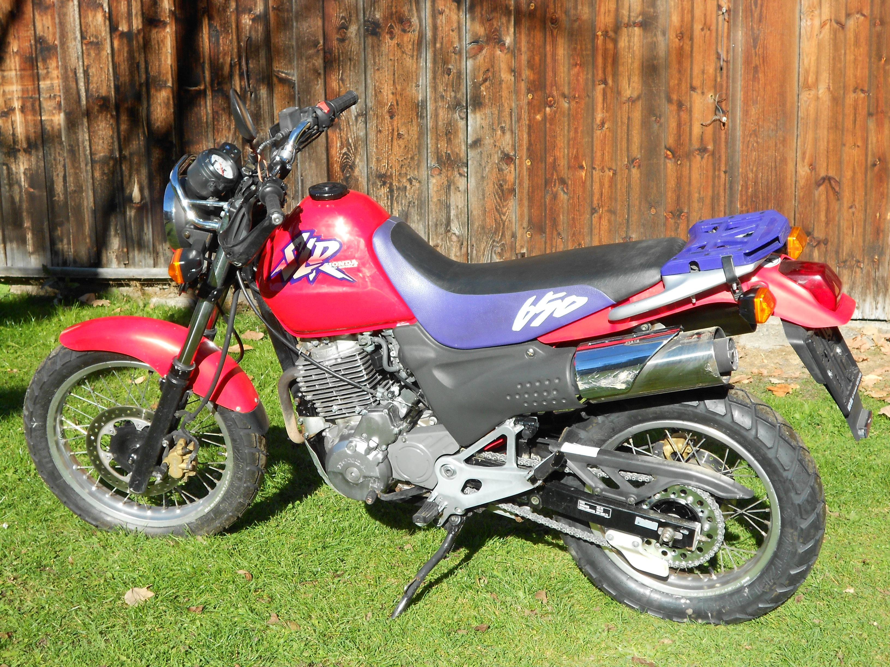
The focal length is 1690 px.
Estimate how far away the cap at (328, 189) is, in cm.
397.9
